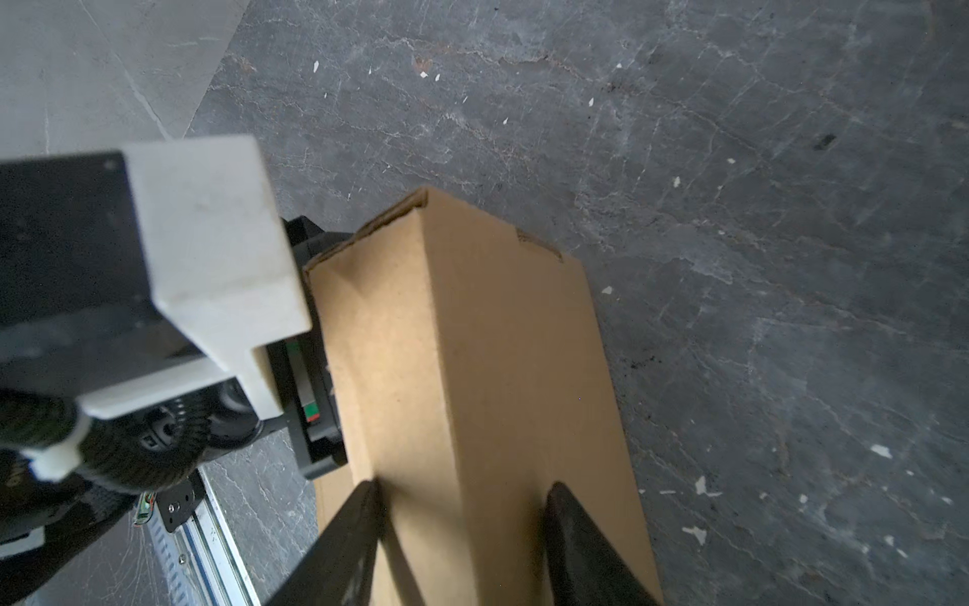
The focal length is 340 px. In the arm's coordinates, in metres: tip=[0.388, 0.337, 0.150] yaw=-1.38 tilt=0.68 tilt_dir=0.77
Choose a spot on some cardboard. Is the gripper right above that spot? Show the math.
Cardboard: pixel (476, 400)
Going straight down, the gripper lands at: (460, 497)
Gap right in the picture ~ 0.008 m
Gap up in the picture ~ 0.027 m
Picture right, in the arm's axes = (cos(yaw), sin(yaw)) = (cos(-1.38), sin(-1.38)) = (0.190, -0.982)
Picture up, in the arm's axes = (-sin(yaw), cos(yaw)) = (0.982, 0.190)
Move = gap right * picture right + gap up * picture up = 0.008 * (0.190, -0.982) + 0.027 * (0.982, 0.190) = (0.028, -0.003) m
Goal = tip + move = (0.388, 0.337) + (0.028, -0.003) = (0.416, 0.334) m
Distance to move = sqrt(0.028**2 + (-0.003)**2) = 0.028 m
Lined up (within 0.02 m)? 0.028 >= 0.02, so no
